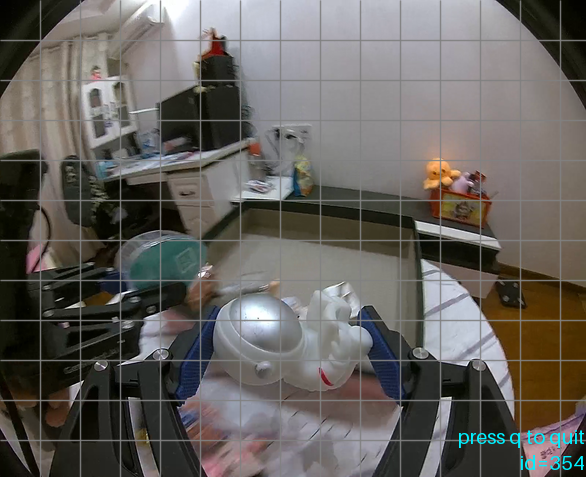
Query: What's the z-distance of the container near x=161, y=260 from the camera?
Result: The container near x=161, y=260 sits about 13.3 centimeters away.
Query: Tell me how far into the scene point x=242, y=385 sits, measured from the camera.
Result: Around 18.2 centimeters.
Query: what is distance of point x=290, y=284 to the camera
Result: Point x=290, y=284 sits about 28.1 centimeters away.
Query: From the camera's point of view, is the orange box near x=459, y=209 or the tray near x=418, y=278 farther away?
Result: The orange box is more distant.
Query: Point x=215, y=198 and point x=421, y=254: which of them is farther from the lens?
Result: My answer is point x=215, y=198.
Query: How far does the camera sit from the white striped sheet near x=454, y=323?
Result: I'd estimate 19.6 centimeters.
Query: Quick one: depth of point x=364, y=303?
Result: Somewhere near 24.3 centimeters.
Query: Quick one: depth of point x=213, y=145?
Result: It's 111.2 centimeters away.
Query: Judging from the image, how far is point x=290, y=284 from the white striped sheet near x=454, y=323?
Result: Straight line: 20.8 centimeters.
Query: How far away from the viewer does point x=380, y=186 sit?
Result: Depth: 120.0 centimeters.
